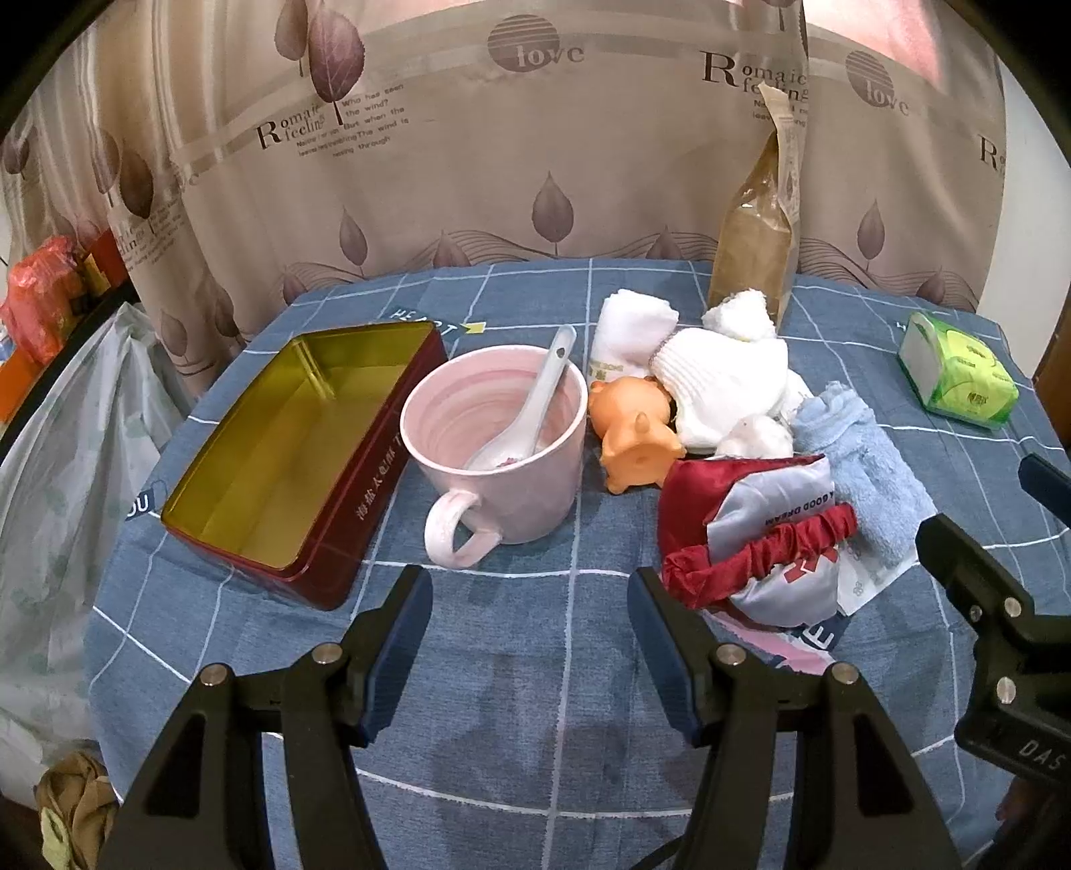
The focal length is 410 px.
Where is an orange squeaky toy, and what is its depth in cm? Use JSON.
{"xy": [636, 433], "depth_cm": 22.0}
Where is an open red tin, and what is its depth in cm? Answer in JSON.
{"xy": [294, 441], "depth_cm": 32.7}
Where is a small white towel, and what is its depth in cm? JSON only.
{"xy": [630, 328], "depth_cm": 26.8}
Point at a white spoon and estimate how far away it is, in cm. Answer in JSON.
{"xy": [535, 393], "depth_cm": 22.7}
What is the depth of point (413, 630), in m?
0.095
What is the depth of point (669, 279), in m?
0.418
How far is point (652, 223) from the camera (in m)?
0.431
